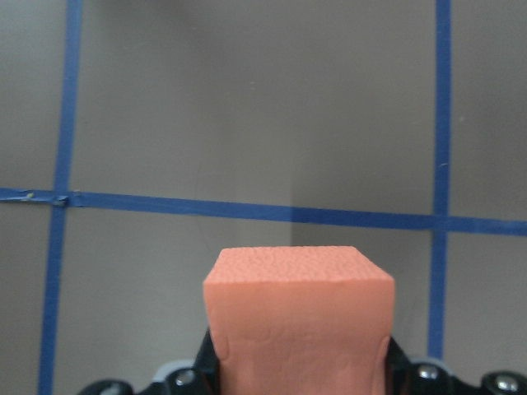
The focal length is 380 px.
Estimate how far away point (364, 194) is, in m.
0.241
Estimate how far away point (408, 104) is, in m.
0.243
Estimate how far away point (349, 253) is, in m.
0.131
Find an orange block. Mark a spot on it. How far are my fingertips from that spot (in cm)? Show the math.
Where the fingertips would meet: at (293, 336), depth: about 16.0 cm
Orange block: at (300, 316), depth: about 10.5 cm
Forward = object depth - fingertip depth = 10.5 - 16.0 = -5.5 cm
Right of the fingertips: about -0.2 cm
Down from the fingertips: about -2.5 cm
Straight-line distance = sqrt(forward^2 + right^2 + down^2) = sqrt((-5.5)^2 + (-0.2)^2 + (-2.5)^2) = 6.0 cm
